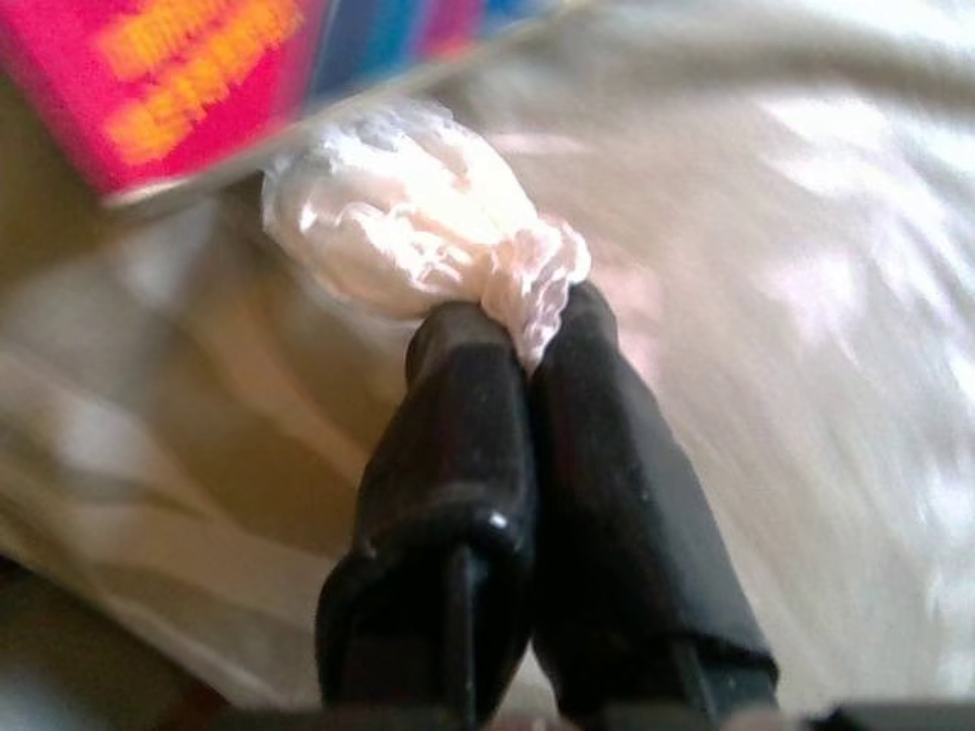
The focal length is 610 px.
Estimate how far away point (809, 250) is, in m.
0.12
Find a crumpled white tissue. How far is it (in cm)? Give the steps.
Pixel: (404, 223)
Opposite edges: (367, 304), (502, 157)
Size in the image = sqrt((502 - 367)**2 + (304 - 157)**2) = 200 px
Physical size ~ 3.4 cm
Depth = focal length * physical size / size in the image = 610 * 3.4 / 200 = 10.4 cm
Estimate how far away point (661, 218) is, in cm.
11.2
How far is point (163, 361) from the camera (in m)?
0.10
